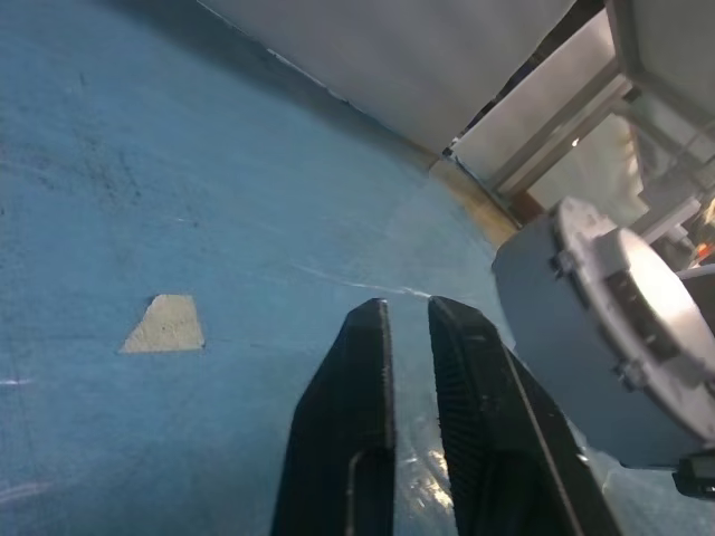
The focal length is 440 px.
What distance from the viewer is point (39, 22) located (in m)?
0.241

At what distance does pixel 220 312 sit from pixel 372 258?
0.525 ft

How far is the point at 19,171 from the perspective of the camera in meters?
0.158

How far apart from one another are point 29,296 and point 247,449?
0.261 feet

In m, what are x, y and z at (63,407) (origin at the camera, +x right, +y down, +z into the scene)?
(-0.077, 0.034, 0.112)

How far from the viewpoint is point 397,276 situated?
0.326 m

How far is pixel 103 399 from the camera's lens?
12.0cm

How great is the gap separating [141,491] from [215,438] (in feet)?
0.088

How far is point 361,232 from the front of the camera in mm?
342

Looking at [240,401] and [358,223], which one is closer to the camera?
[240,401]

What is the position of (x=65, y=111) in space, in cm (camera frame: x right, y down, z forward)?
(-13.7, -7.6, 20.1)

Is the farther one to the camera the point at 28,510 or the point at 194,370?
the point at 194,370

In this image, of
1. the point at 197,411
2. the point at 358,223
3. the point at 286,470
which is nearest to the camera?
the point at 286,470

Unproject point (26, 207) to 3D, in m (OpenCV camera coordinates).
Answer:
(-0.115, -0.023, 0.149)

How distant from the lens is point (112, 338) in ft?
0.443

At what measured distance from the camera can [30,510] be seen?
0.307ft

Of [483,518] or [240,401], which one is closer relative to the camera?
[483,518]

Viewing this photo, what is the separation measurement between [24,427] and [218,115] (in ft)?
0.869

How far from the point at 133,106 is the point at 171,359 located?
17.2 centimetres

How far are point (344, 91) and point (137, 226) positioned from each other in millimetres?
599

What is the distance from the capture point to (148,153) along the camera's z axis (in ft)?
0.727

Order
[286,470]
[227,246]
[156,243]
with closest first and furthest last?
[286,470] < [156,243] < [227,246]

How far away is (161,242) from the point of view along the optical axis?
0.182 metres
